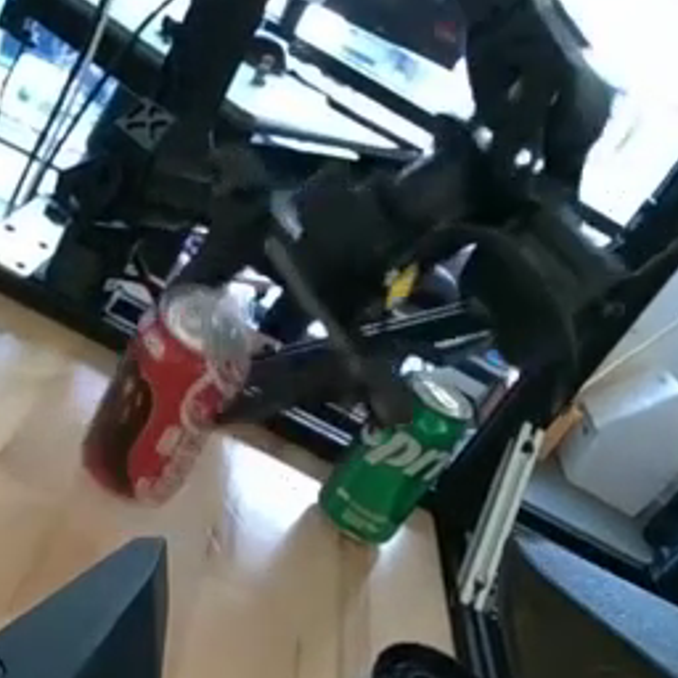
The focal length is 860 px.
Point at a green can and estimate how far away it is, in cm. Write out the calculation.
Location: (377, 488)
Opposite edges: (343, 532), (449, 386)
Apparent size = sqrt((449 - 343)^2 + (532 - 386)^2) = 180 px
True size: about 12.9 cm
Distance = focal length * true size / apparent size = 860 * 12.9 / 180 = 61.6 cm
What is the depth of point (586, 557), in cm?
78.7
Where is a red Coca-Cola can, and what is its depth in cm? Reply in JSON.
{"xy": [181, 372], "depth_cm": 47.0}
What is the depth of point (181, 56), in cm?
59.8
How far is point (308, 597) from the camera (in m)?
0.555
